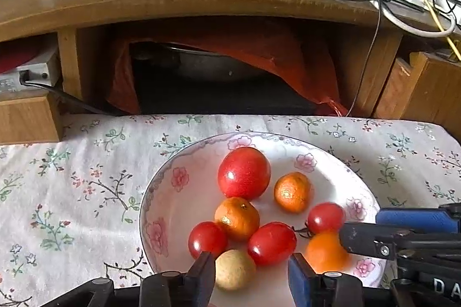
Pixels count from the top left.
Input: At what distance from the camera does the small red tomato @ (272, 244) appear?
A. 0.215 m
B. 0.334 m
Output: A. 0.215 m
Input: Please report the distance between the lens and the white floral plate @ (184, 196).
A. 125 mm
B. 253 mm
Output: B. 253 mm
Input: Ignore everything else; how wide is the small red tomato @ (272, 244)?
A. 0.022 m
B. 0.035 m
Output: B. 0.035 m
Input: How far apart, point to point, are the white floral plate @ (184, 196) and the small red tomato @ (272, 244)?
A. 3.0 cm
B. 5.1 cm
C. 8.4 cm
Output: C. 8.4 cm
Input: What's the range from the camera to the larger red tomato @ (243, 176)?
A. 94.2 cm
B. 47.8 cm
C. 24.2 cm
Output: C. 24.2 cm
